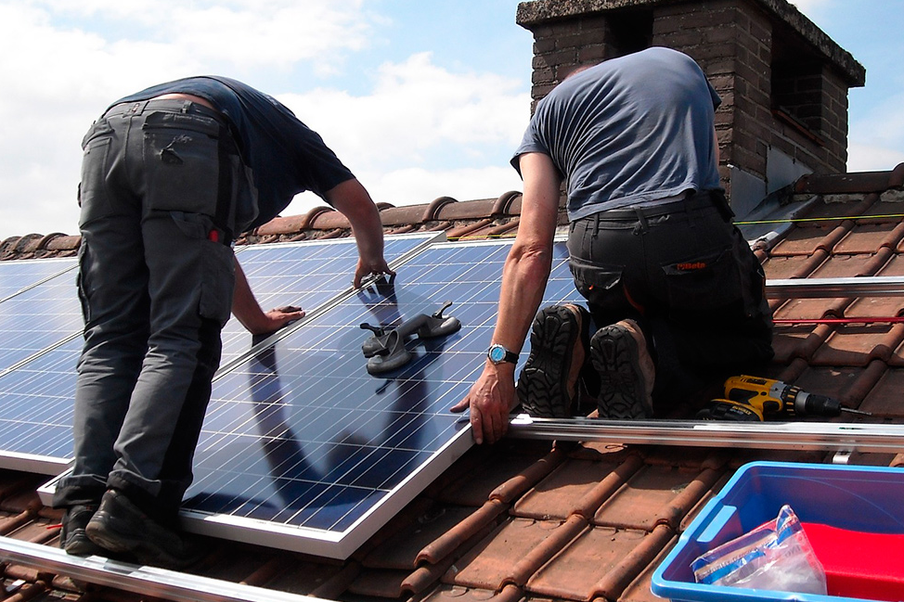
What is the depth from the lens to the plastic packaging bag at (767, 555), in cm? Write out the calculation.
Opposite edges: (691, 567), (823, 567)
True span across the view ≈ 25.9 cm
Span in pixels = 823 - 691 = 132 px
Focal length ≈ 1000 px
Distance = focal length · true span / span in pixels = 1000 · 25.9 / 132 = 196.2 cm
